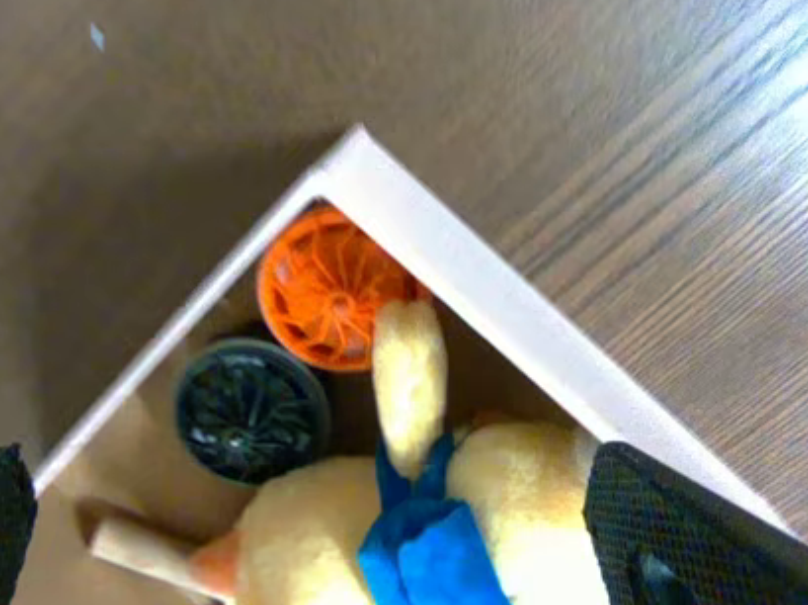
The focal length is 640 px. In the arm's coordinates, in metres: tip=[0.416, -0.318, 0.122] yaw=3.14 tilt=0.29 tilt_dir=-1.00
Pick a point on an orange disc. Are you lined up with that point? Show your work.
Orange disc: at (332, 277)
Where the gripper would land: (364, 299)
Gap right in the picture ~ -0.009 m
Gap up in the picture ~ 0.006 m
Picture right, in the arm's axes = (cos(yaw), sin(yaw)) = (cos(3.14), sin(3.14)) = (-1.000, 0.002)
Picture up, in the arm's axes = (-sin(yaw), cos(yaw)) = (-0.002, -1.000)
Move = gap right * picture right + gap up * picture up = -0.009 * (-1.000, 0.002) + 0.006 * (-0.002, -1.000) = (0.009, -0.006) m
Target = tip + move = (0.416, -0.318) + (0.009, -0.006) = (0.425, -0.324) m
Distance to move = sqrt(0.009**2 + (-0.006)**2) = 0.011 m
Lined up (within 0.02 m)? 0.011 < 0.02, so yes
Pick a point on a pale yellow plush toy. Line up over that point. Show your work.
Pale yellow plush toy: at (279, 564)
Where the gripper would land: (364, 299)
Gap right in the picture ~ -0.018 m
Gap up in the picture ~ -0.067 m
Picture right, in the arm's axes = (cos(yaw), sin(yaw)) = (cos(3.14), sin(3.14)) = (-1.000, 0.002)
Picture up, in the arm's axes = (-sin(yaw), cos(yaw)) = (-0.002, -1.000)
Move = gap right * picture right + gap up * picture up = -0.018 * (-1.000, 0.002) + (-0.067) * (-0.002, -1.000) = (0.018, 0.067) m
Target = tip + move = (0.416, -0.318) + (0.018, 0.067) = (0.434, -0.251) m
Distance to move = sqrt(0.018**2 + 0.067**2) = 0.069 m
Already lined up (within 0.02 m)? 0.069 >= 0.02, so no
